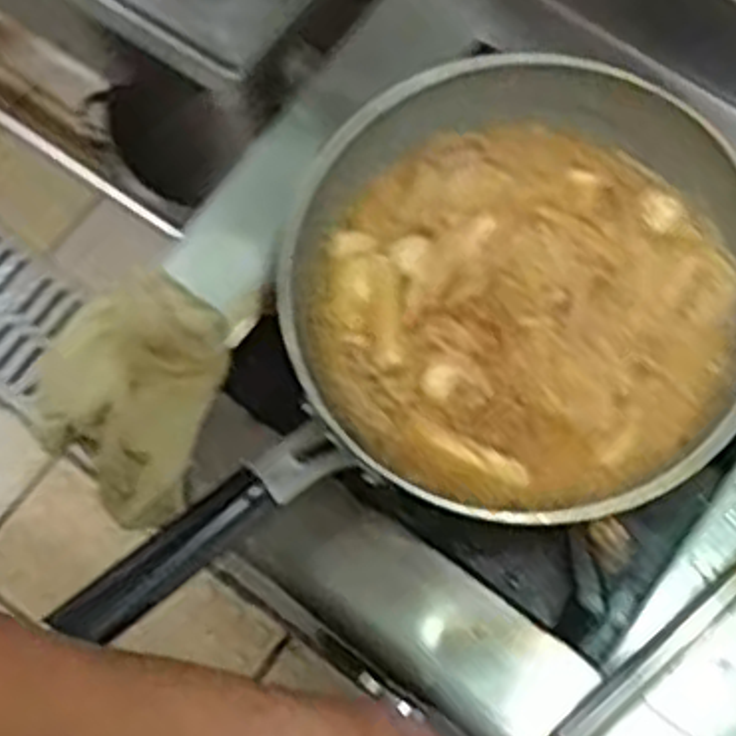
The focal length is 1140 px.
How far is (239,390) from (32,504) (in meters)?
0.930

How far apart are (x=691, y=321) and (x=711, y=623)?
0.178 meters

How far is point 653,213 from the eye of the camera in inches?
27.51

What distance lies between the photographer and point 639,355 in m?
0.679

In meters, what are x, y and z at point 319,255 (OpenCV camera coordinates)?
(-0.029, -0.067, 0.692)

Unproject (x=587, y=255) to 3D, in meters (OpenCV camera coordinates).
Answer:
(0.135, -0.069, 0.702)

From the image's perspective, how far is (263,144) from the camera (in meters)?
0.779

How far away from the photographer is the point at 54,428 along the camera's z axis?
0.719m

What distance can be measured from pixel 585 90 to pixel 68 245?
1.137 meters

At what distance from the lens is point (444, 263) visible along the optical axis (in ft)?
2.310

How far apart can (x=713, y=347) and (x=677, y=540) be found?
0.119 metres

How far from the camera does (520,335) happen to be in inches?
27.10

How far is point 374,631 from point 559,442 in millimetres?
165

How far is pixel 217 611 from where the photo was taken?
0.853 metres

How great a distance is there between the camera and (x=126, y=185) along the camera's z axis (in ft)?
5.312

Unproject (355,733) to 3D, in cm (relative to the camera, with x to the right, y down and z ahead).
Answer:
(-0.6, 18.2, 56.7)

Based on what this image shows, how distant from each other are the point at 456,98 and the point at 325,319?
156 millimetres

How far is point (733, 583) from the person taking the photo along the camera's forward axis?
0.663m
